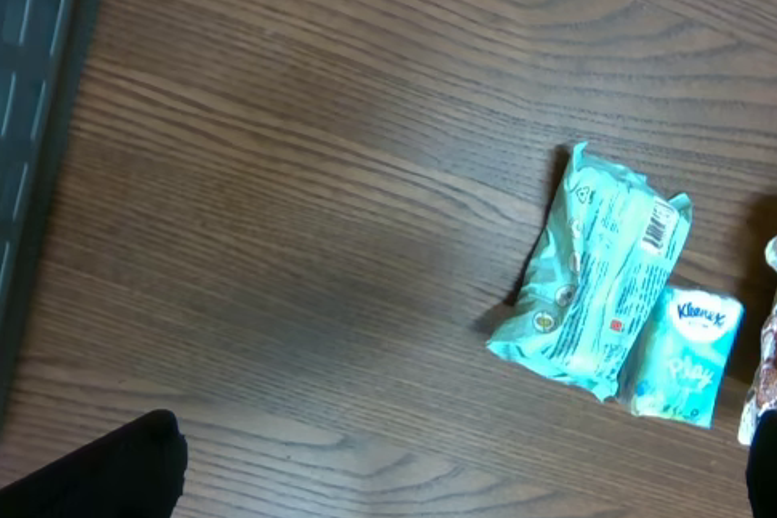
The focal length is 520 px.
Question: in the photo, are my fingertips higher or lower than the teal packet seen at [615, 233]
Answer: In the photo, the fingertips appear lower than the teal packet seen at [615, 233].

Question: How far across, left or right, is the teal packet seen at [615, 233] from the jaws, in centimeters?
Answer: That's 9.2 centimeters right.

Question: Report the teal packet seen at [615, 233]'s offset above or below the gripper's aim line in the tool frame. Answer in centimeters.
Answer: The gripper should go 3.6 centimeters down.

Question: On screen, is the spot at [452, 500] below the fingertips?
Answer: Yes.

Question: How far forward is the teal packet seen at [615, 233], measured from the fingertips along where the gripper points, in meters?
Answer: Looks like 0.180 meters.

